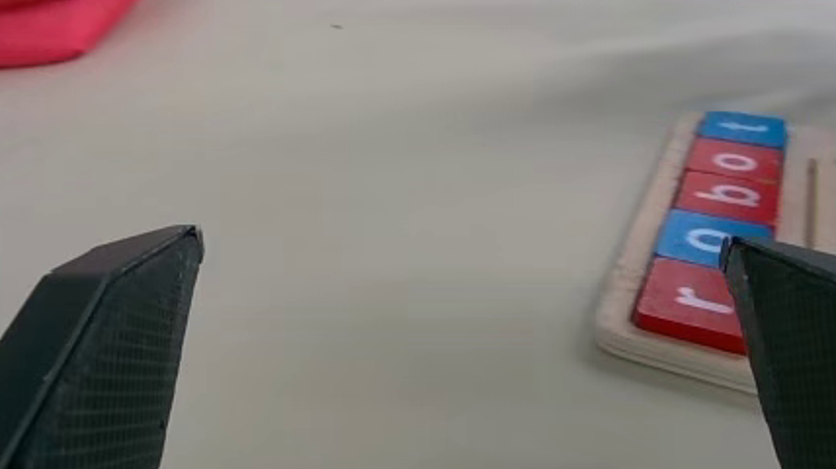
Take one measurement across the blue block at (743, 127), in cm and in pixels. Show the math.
Real size ≈ 3.2 cm
Endpoints: (701, 121), (786, 134)
Apparent size = sqrt((786 - 701)^2 + (134 - 121)^2) = 86 px
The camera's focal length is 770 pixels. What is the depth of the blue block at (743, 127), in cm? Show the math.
Distance from the camera = focal length * real size / apparent size = 770 * 3.2 / 86 = 28.7 cm
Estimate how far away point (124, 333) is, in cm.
7.4
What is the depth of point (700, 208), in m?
0.248
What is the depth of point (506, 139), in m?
0.329
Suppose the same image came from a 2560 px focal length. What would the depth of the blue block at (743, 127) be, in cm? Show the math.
Distance from the camera = focal length * real size / apparent size = 2560 * 3.2 / 86 = 95.3 cm
